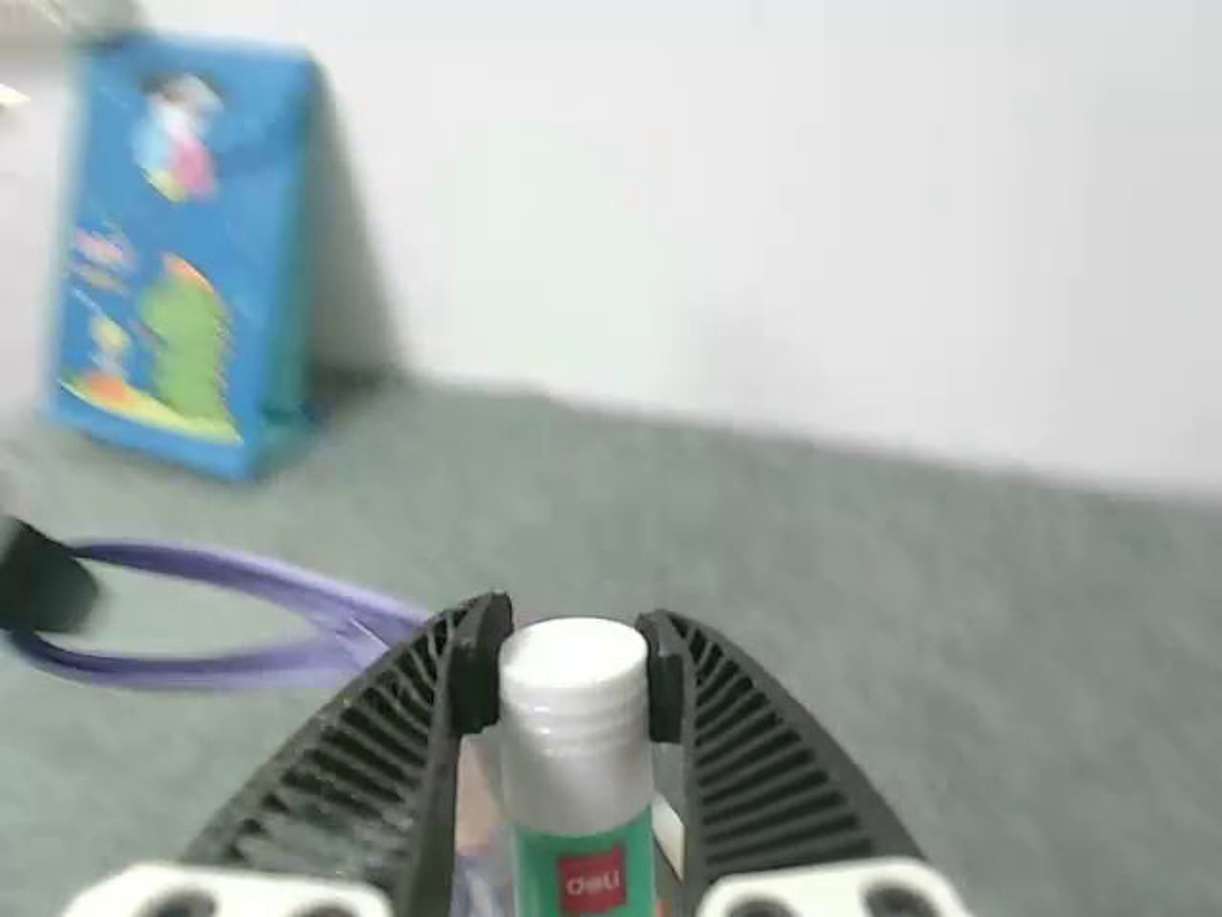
In the real world, the longest dimension of the blue box at (184, 260) is about 0.269 m.
The depth of the white-capped glue stick at (573, 736) is 0.113 m.
The blue box at (184, 260) is at a depth of 0.561 m.
